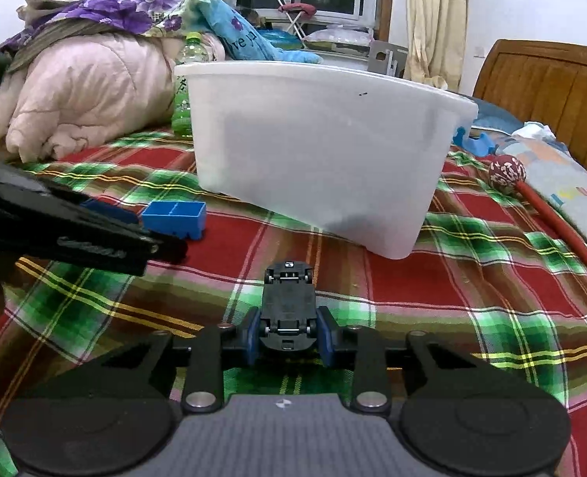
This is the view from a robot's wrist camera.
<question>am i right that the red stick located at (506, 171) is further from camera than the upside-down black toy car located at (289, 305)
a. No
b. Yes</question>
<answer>b</answer>
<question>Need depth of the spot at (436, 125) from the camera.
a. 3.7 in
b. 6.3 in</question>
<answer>b</answer>
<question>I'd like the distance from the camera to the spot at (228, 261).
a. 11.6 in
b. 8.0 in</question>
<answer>b</answer>
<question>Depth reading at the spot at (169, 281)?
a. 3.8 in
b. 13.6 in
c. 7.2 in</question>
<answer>c</answer>
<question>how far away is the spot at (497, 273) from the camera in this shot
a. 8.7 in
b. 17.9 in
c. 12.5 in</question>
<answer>a</answer>
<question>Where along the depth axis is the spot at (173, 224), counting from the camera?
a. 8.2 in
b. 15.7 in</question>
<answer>a</answer>
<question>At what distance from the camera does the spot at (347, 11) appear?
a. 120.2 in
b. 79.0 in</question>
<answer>b</answer>
